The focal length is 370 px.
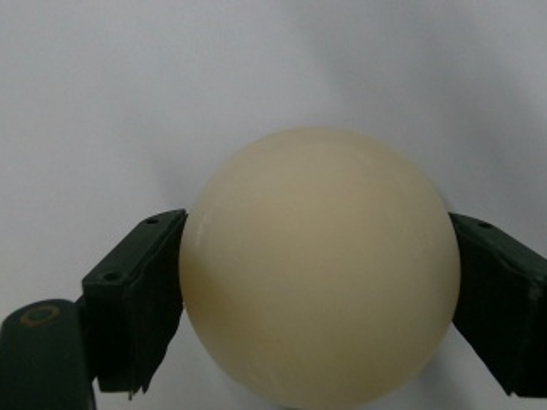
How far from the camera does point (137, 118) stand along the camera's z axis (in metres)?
0.114

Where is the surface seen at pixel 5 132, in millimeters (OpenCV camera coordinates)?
(-84, -23, 115)

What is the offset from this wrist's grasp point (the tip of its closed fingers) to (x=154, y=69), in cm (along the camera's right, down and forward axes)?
(-4.5, -5.0, 0.1)

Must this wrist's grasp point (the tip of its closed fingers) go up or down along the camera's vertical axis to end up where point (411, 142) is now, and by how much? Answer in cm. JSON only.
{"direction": "up", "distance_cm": 2.7}

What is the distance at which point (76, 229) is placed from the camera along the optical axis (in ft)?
0.378

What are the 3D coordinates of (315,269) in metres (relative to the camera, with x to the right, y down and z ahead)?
(0.008, 0.013, 0.075)

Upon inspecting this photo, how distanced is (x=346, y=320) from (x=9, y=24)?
5.17 inches

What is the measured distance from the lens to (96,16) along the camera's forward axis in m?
0.113

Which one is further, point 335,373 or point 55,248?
point 55,248

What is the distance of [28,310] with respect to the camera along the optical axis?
6.5 centimetres

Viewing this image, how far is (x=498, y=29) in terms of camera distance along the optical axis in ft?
0.363

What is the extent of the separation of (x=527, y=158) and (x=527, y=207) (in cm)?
1.5

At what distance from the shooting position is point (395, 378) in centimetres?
7.8

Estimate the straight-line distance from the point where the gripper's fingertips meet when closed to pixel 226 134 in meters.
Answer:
0.038

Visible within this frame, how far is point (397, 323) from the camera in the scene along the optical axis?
7.6 centimetres

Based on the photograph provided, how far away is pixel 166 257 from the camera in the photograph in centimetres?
8.0

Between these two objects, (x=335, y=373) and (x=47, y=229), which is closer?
(x=335, y=373)

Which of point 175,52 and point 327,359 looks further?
point 175,52

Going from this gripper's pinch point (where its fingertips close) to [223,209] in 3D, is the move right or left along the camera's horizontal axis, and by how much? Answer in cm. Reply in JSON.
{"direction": "left", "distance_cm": 2.0}

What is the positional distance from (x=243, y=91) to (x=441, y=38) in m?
0.062

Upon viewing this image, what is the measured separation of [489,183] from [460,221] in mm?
28

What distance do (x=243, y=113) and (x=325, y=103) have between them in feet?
0.082

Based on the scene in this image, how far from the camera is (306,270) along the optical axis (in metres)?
0.075

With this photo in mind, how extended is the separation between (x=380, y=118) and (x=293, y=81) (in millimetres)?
29

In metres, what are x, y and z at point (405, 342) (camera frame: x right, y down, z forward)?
(0.028, 0.029, 0.077)
